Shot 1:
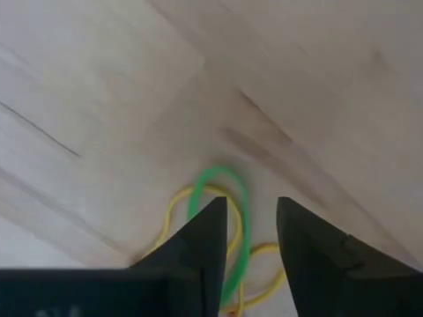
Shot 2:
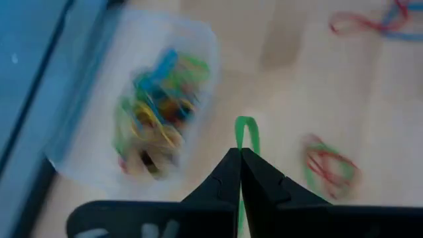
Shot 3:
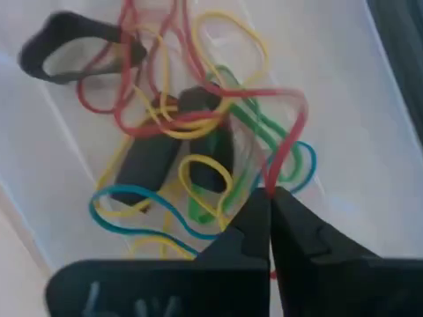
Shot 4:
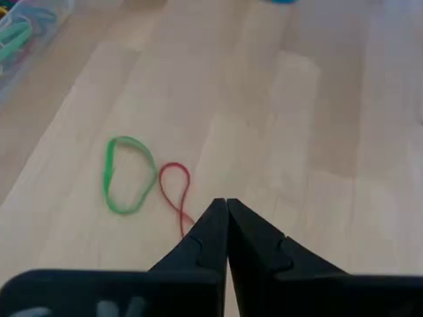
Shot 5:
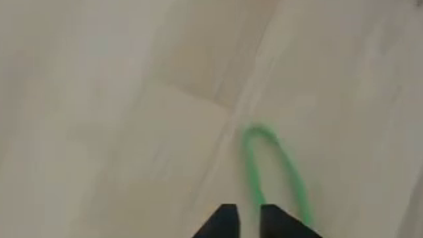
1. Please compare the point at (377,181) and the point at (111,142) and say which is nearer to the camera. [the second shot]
The point at (377,181).
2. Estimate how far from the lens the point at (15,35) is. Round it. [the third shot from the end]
Approx. 6 in.
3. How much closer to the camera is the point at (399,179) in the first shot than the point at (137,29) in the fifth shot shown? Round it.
3 in.
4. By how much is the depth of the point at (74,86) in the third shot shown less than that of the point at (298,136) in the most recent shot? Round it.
2 in.
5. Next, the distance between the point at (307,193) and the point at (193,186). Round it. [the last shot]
Approx. 2 in.
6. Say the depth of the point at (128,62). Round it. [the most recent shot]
Approx. 8 in.
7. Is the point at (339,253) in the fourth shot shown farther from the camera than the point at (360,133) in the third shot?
Yes.
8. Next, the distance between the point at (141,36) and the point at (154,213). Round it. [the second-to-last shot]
Approx. 8 in.
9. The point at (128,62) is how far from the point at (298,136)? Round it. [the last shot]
Approx. 3 in.
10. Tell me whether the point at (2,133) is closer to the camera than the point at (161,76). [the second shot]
No.
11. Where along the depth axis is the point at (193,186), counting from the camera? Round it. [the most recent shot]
Approx. 8 in.
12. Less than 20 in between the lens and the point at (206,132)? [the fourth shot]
Yes.
